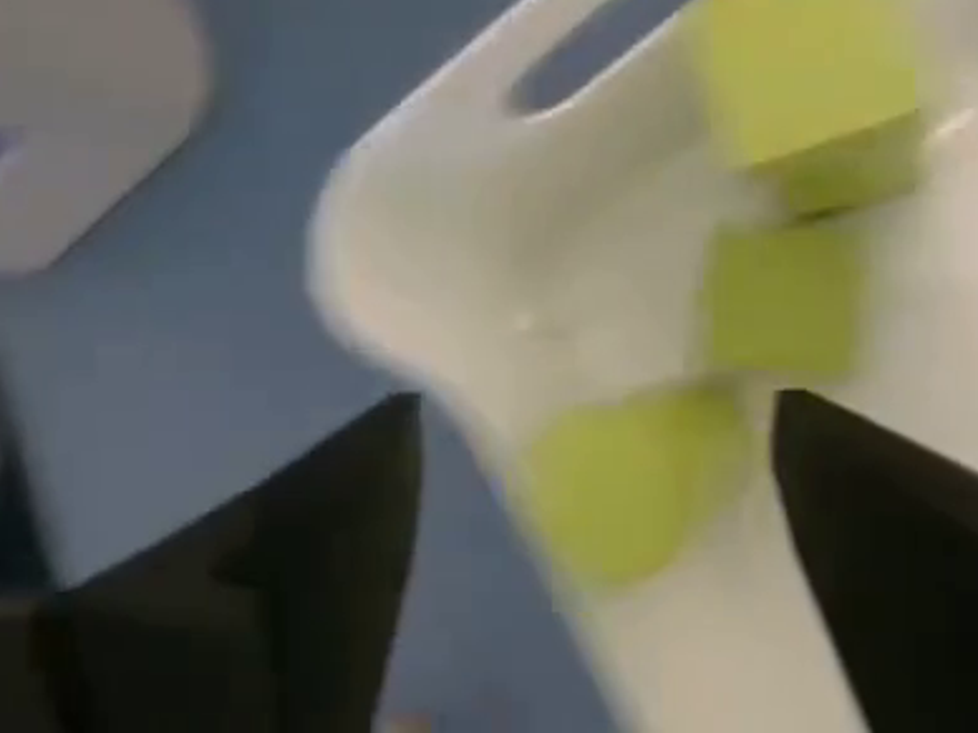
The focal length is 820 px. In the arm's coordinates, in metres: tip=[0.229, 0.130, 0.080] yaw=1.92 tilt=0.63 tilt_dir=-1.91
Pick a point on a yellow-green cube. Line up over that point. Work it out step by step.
Yellow-green cube: pixel (800, 36)
Going straight down, the gripper lands at: (660, 401)
Gap right in the picture ≈ 0.022 m
Gap up in the picture ≈ 0.056 m
Picture right, in the arm's axes = (cos(yaw), sin(yaw)) = (cos(1.92), sin(1.92)) = (-0.342, 0.940)
Picture up, in the arm's axes = (-sin(yaw), cos(yaw)) = (-0.940, -0.342)
Move = gap right × picture right + gap up × picture up = 0.022 × (-0.342, 0.940) + 0.056 × (-0.940, -0.342) = (-0.060, 0.002) m
New position = tip + move = (0.229, 0.130) + (-0.060, 0.002) = (0.169, 0.132) m
Distance to move = √((-0.060)² + 0.002²) = 0.060 m
Lined up before moving (within 0.02 m)? 0.060 ≥ 0.02, so no
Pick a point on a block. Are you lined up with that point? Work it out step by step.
Block: pixel (782, 275)
Going straight down, the gripper lands at: (660, 401)
Gap right in the picture ≈ 0.011 m
Gap up in the picture ≈ 0.022 m
Picture right, in the arm's axes = (cos(yaw), sin(yaw)) = (cos(1.92), sin(1.92)) = (-0.342, 0.940)
Picture up, in the arm's axes = (-sin(yaw), cos(yaw)) = (-0.940, -0.342)
Move = gap right × picture right + gap up × picture up = 0.011 × (-0.342, 0.940) + 0.022 × (-0.940, -0.342) = (-0.024, 0.003) m
New position = tip + move = (0.229, 0.130) + (-0.024, 0.003) = (0.205, 0.133) m
Distance to move = √((-0.024)² + 0.003²) = 0.024 m
Lined up (within 0.02 m)? 0.024 ≥ 0.02, so no
